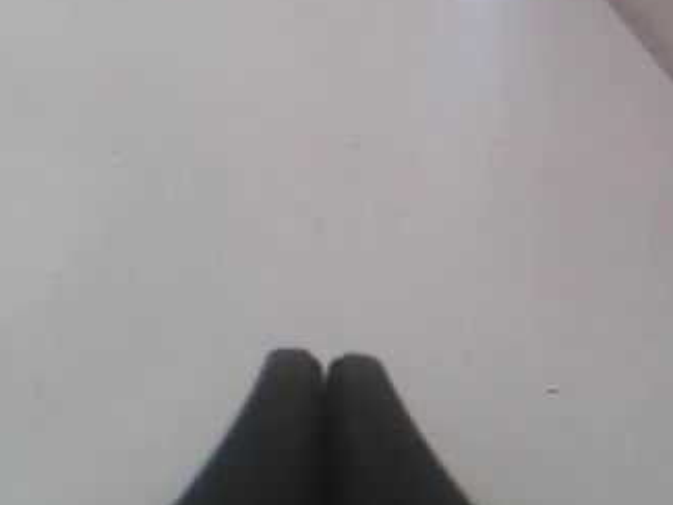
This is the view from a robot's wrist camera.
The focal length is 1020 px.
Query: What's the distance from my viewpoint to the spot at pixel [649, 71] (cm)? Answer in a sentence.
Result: From the look of it, the spot at pixel [649, 71] is 48 cm from the camera.
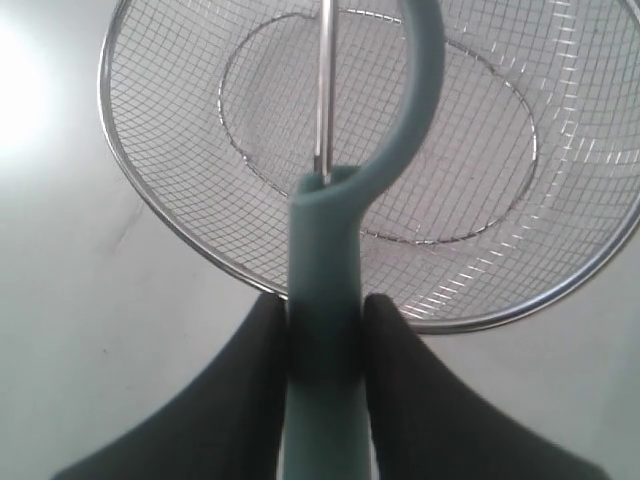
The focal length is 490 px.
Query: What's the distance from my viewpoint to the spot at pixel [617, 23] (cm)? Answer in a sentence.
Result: From the look of it, the spot at pixel [617, 23] is 23 cm from the camera.
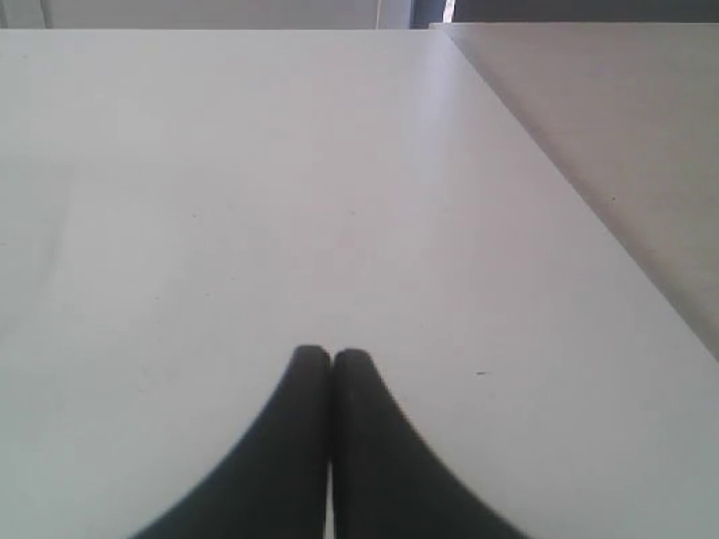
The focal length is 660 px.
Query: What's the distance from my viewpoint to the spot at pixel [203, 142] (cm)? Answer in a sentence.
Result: From the look of it, the spot at pixel [203, 142] is 49 cm from the camera.
